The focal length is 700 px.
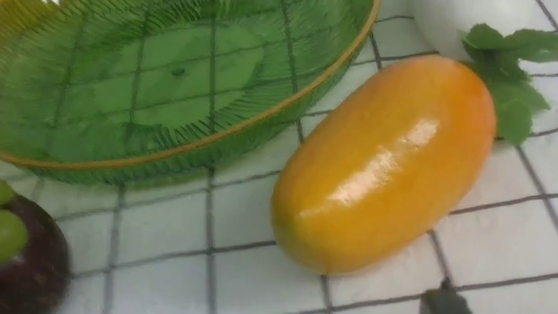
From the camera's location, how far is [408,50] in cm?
39.9

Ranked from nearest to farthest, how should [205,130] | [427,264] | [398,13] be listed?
[427,264], [205,130], [398,13]

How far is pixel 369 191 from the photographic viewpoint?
0.251 meters

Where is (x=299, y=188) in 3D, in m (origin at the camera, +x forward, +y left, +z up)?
(0.251, -0.007, -0.011)

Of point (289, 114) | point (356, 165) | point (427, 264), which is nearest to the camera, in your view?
point (356, 165)

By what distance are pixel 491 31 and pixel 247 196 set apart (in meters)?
0.134

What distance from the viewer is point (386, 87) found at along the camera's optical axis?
0.278 m

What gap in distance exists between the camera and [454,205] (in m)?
0.281

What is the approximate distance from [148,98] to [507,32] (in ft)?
0.655

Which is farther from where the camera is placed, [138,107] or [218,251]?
[138,107]

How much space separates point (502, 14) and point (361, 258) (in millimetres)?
158

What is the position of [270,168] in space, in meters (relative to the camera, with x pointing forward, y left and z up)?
(0.344, 0.004, -0.006)

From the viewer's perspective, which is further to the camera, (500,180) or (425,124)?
(500,180)

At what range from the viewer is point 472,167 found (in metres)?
0.275

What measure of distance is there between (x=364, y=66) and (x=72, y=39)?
0.204 metres

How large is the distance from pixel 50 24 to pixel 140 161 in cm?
20.4

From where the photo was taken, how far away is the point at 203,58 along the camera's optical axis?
0.434 metres

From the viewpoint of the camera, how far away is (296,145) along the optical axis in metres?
0.353

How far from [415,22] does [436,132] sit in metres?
0.169

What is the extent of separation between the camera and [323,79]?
0.331 meters

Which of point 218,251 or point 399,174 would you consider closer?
point 399,174

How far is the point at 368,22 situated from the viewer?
34.8 centimetres

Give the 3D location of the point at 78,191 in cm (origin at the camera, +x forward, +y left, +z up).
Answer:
(36.3, 10.5, -1.8)
